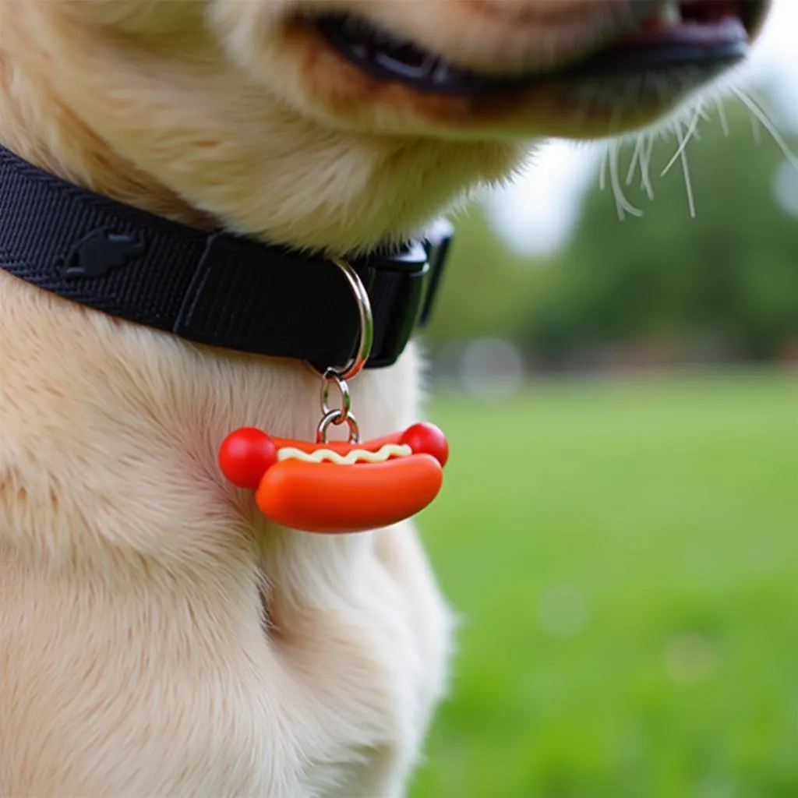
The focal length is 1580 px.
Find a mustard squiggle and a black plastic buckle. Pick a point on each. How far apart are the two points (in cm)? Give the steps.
Mustard squiggle: pixel (345, 458), depth ≈ 30.7 cm
Black plastic buckle: pixel (411, 290), depth ≈ 33.5 cm
Offset across the image ≈ 3.7 cm
Depth offset = 33.5 - 30.7 = 2.8 cm
Straight-line distance = sqrt(offset across the image^2 + depth offset^2) = sqrt(3.7^2 + 2.8^2) = 4.6 cm
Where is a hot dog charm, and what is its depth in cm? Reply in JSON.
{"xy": [337, 478], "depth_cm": 30.2}
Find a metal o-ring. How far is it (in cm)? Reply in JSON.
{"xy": [365, 323], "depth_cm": 32.1}
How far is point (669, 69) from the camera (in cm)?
27.9
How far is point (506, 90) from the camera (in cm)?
28.4
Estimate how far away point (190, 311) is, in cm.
30.9
